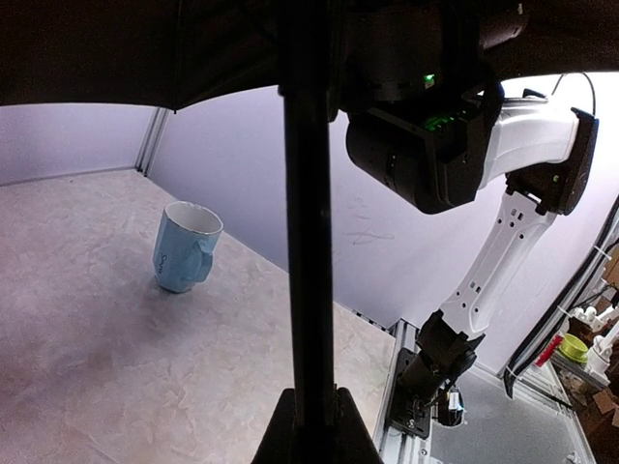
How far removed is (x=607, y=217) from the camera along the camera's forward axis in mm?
510

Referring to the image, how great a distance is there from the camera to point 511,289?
60.4 centimetres

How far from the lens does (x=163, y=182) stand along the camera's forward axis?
0.81m

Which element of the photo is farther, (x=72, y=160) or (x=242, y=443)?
(x=72, y=160)

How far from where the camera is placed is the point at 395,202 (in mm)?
653

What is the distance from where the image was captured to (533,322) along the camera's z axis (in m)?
0.60

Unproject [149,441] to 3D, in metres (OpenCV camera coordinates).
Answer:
(-0.148, 0.192, 0.250)

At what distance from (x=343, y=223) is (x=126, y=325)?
1.511ft

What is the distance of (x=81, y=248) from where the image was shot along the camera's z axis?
1.398 ft

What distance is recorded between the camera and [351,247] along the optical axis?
0.70 metres

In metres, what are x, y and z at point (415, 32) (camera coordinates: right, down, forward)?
(0.045, -0.087, 0.126)

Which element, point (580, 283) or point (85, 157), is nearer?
point (580, 283)

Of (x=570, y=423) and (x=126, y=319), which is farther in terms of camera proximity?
(x=570, y=423)

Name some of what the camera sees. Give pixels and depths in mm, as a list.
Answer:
- light-blue cup (186, 247): 410 mm
- shaft (308, 243): 59 mm
- beige table (117, 367): 302 mm
- purple backdrop wall (263, 184): 727 mm

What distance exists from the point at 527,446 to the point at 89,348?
27.64 inches

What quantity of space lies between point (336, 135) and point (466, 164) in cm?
51.1

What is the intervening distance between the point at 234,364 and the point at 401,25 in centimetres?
39.1

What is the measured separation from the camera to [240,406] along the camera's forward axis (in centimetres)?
34.0
